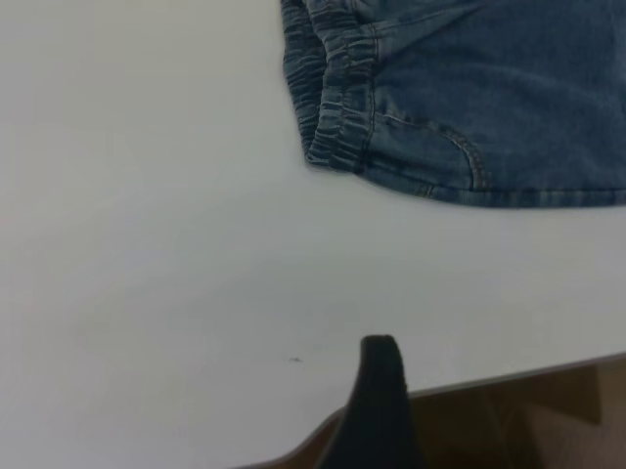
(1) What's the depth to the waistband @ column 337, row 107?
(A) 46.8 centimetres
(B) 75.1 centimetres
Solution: (A)
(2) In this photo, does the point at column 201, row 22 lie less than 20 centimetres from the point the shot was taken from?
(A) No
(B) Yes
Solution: (A)
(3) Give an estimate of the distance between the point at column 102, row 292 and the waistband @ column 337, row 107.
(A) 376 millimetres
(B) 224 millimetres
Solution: (B)
